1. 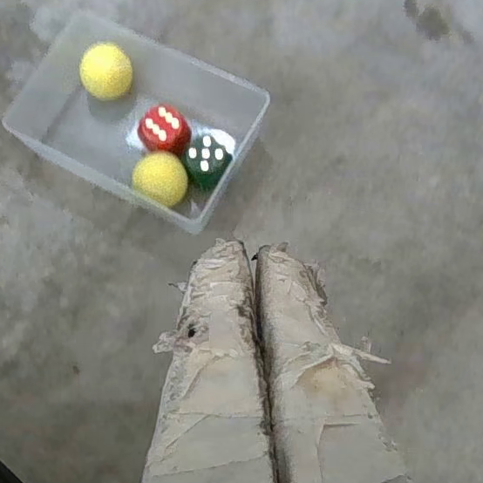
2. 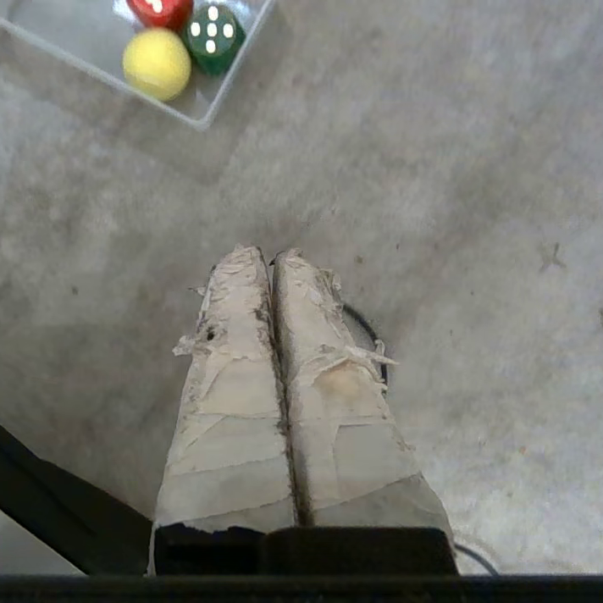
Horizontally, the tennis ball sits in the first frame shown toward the left.
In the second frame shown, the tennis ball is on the left.
